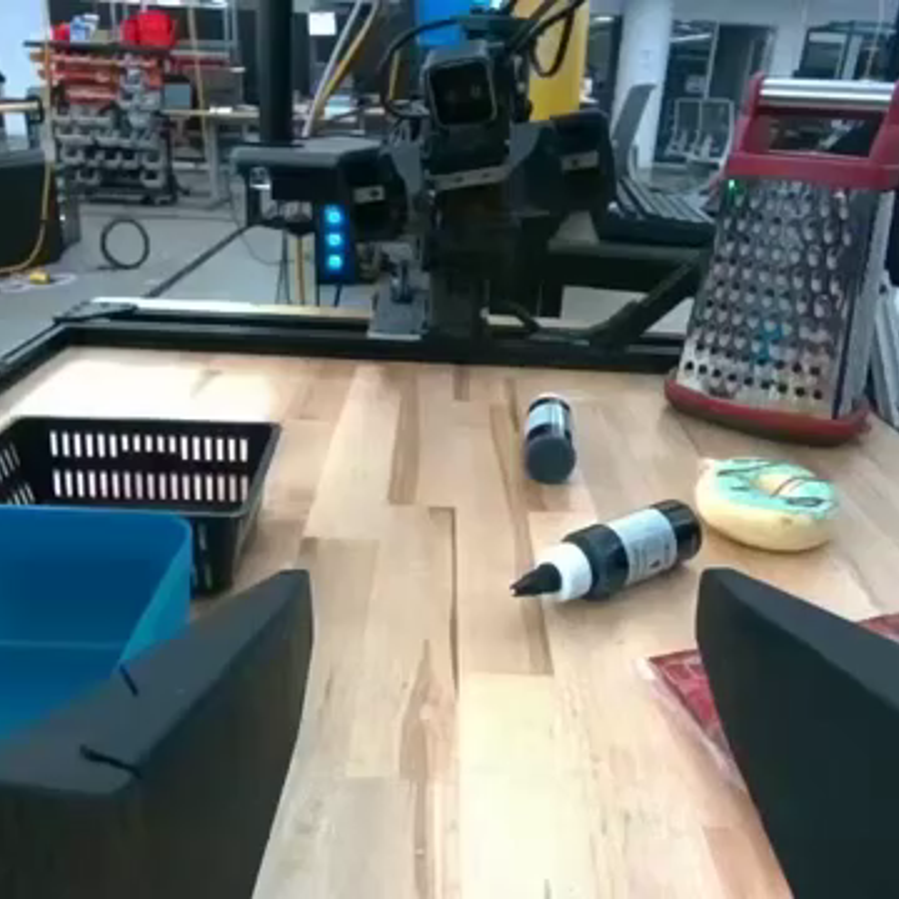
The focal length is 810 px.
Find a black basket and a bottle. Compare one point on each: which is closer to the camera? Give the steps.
Black basket: at (116, 463), depth ≈ 47.0 cm
Bottle: at (615, 553), depth ≈ 40.6 cm
Compare the depths: 40.6 < 47.0
Closer: bottle
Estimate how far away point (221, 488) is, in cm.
47.4
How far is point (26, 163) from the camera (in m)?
4.335
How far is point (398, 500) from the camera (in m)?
0.507
